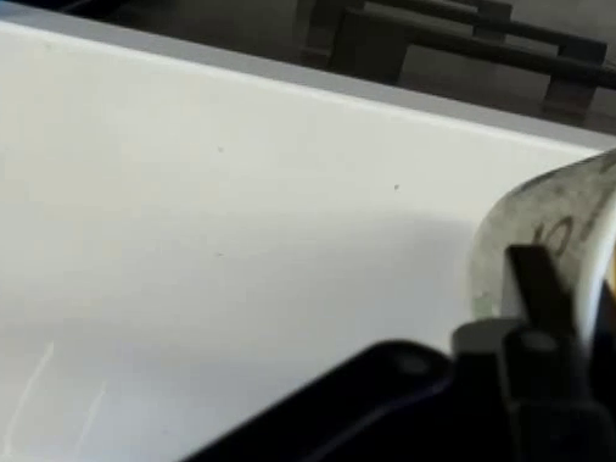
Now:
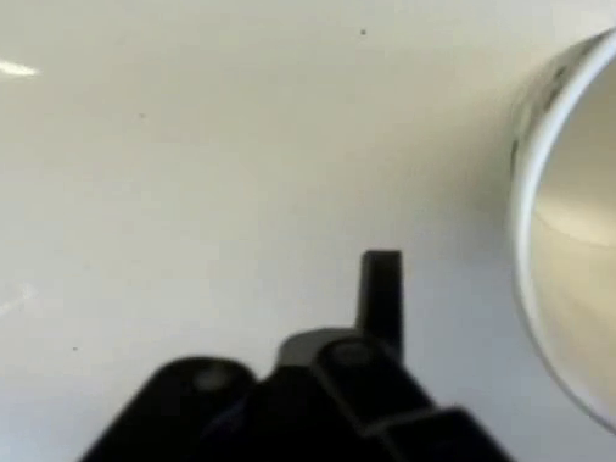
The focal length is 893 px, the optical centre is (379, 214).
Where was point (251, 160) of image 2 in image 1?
[307, 284]
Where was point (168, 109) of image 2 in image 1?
[241, 249]
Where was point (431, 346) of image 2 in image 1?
hidden
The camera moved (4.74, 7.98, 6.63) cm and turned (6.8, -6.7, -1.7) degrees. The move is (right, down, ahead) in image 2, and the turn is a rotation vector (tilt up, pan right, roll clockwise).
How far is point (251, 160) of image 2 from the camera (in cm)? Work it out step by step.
Match in image 1: (307, 284)
Lens distortion: small
Without the rotation = (307, 284) rotated by (-6.8, 6.7, 1.7) degrees = (408, 391)
Parallax in y = 391 - 160 = 231 px
Pixels from centre = 391 - 214 = 177 px
Depth = (focal length · move down - pixels from centre · move ahead) / parallax = (893 · 7.98 - 177 · 6.63) / 231 = (7126.14 - 1173.51) / 231 = 5952.63 / 231 = 25.8 cm
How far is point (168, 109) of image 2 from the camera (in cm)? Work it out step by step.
Match in image 1: (241, 249)
Lens distortion: small
Without the rotation = (241, 249) rotated by (-6.8, 6.7, 1.7) degrees = (343, 353)
Parallax in y = 353 - 109 = 244 px
Pixels from centre = 353 - 214 = 139 px
Depth = (focal length · move down - pixels from centre · move ahead) / parallax = (893 · 7.98 - 139 · 6.63) / 244 = (7126.14 - 921.57) / 244 = 6204.57 / 244 = 25.4 cm
